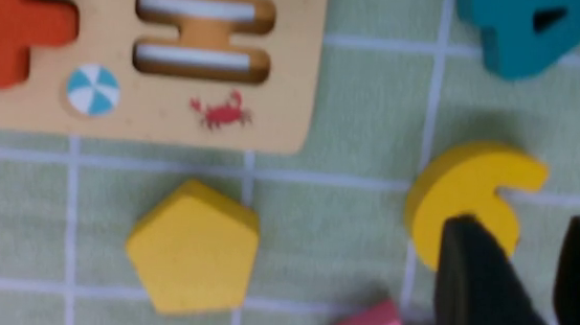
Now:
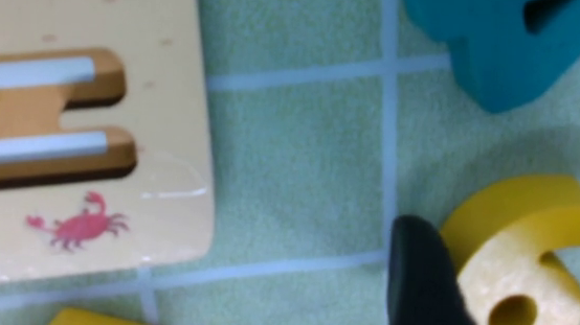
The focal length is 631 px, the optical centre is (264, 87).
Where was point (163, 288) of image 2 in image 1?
[260, 179]
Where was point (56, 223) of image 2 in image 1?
[207, 107]
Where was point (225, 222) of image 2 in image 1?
[312, 138]
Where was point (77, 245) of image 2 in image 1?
[217, 126]
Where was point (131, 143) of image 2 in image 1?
[266, 65]
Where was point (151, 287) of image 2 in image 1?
[252, 176]
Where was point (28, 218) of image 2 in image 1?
[191, 101]
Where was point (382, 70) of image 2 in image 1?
[435, 52]
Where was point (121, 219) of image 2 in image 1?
[249, 114]
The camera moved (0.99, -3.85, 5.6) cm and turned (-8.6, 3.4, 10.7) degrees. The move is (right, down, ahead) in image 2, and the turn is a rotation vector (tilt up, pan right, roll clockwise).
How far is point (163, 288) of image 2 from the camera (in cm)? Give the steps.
Match in image 1: (260, 179)
Lens distortion: small
With the camera's turn undone = (260, 179) rotated by (8.6, -3.4, -10.7) degrees = (231, 87)
Disparity in y = 87 - 288 = -201 px
Pixels from centre = 87 - 87 = 0 px
Depth = (focal length · move down - pixels from centre · move ahead) / disparity = (631 · (-3.85) - 0 · 5.6) / (-201) = (-2429.35 - 0) / (-201) = -2429.35 / (-201) = 12.1 cm
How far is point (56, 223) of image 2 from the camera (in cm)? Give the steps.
Match in image 1: (207, 107)
Lens distortion: small
With the camera's turn undone = (207, 107) rotated by (8.6, -3.4, -10.7) degrees = (165, 26)
Disparity in y = 26 - 223 = -197 px
Pixels from centre = 26 - 87 = -61 px
Depth = (focal length · move down - pixels from centre · move ahead) / disparity = (631 · (-3.85) - (-61) · 5.6) / (-197) = (-2429.35 - (-341.6)) / (-197) = -2087.75 / (-197) = 10.6 cm
